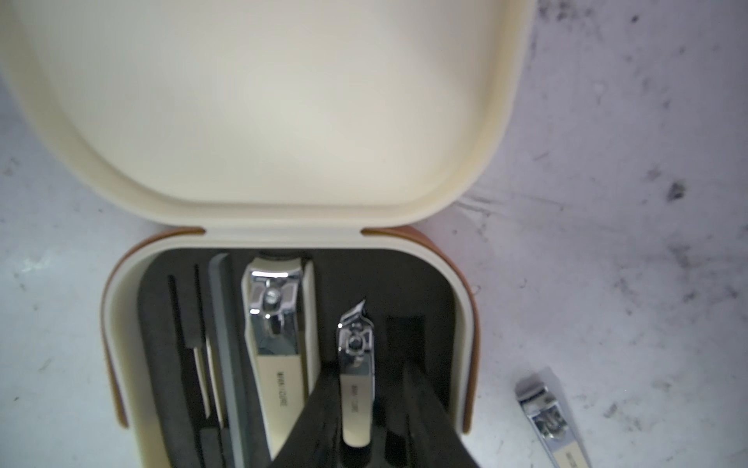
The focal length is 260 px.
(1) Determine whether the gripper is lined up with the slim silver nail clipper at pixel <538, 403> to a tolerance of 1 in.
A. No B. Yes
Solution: A. No
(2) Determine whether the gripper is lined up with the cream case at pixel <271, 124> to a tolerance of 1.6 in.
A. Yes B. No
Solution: B. No
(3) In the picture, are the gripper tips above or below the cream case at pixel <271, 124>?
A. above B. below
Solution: B. below
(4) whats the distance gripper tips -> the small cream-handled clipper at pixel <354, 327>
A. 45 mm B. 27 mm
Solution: B. 27 mm
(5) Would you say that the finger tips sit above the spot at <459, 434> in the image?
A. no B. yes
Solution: B. yes
